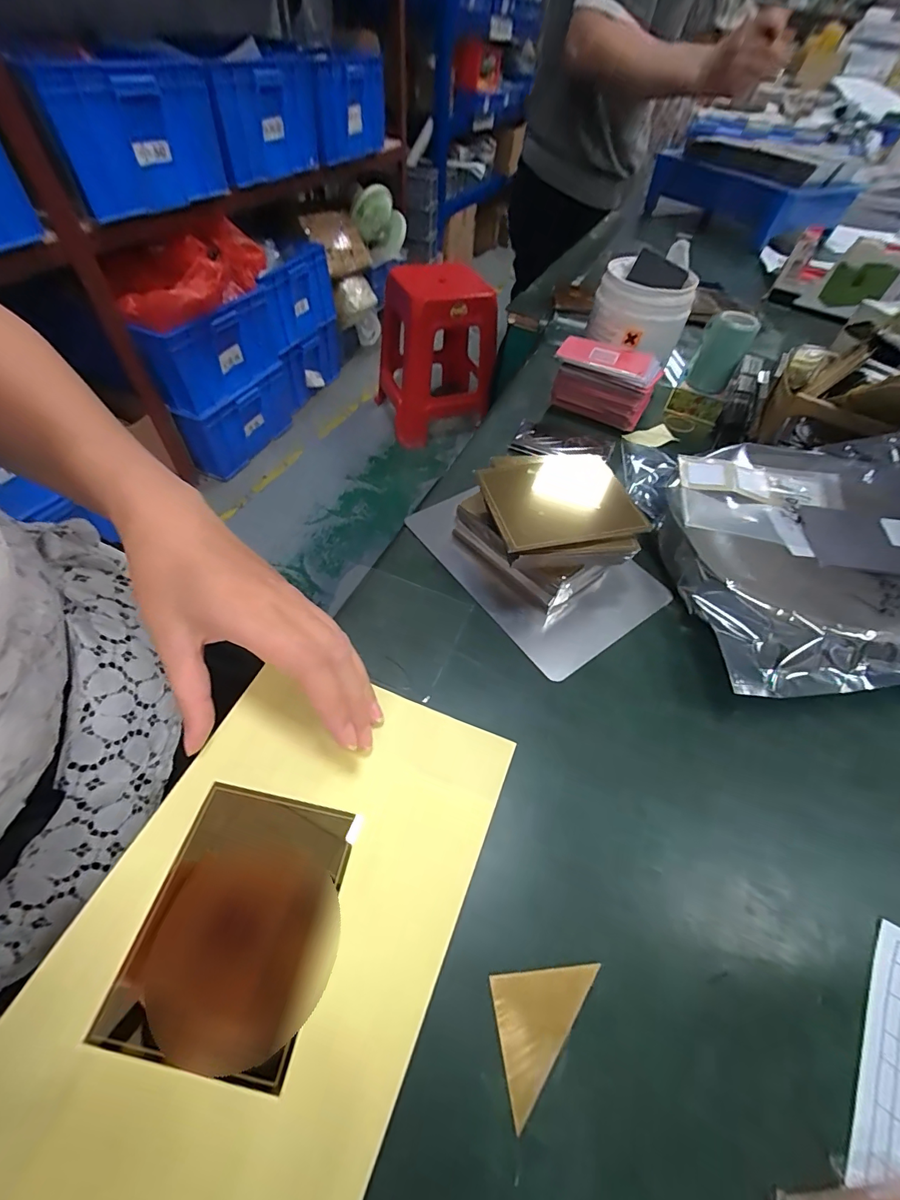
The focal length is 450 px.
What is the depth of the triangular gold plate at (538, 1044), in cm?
18.5
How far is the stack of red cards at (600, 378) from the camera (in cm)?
46.2
